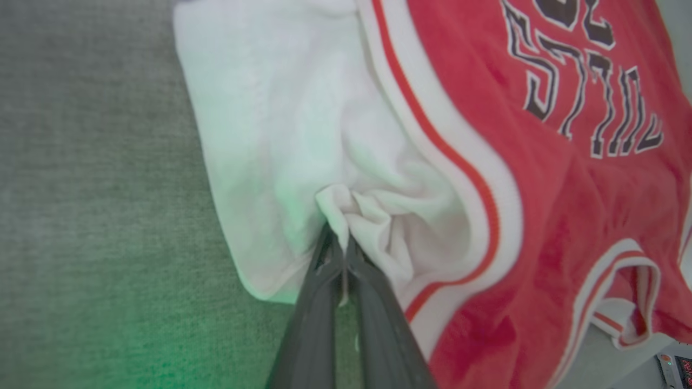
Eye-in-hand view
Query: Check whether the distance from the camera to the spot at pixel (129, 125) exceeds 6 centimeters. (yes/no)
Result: yes
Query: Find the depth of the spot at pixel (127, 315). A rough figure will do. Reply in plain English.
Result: 8 centimeters or so.
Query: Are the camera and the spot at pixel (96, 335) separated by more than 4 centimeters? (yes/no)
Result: yes
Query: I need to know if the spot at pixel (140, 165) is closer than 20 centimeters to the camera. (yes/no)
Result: yes
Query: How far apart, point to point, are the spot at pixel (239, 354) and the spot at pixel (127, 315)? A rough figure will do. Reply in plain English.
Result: Close to 4 centimeters.
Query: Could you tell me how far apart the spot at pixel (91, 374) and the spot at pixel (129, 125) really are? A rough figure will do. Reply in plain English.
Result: My estimate is 8 centimeters.
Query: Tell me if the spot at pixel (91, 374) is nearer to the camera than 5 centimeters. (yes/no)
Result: no
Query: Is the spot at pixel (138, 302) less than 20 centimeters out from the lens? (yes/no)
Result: yes
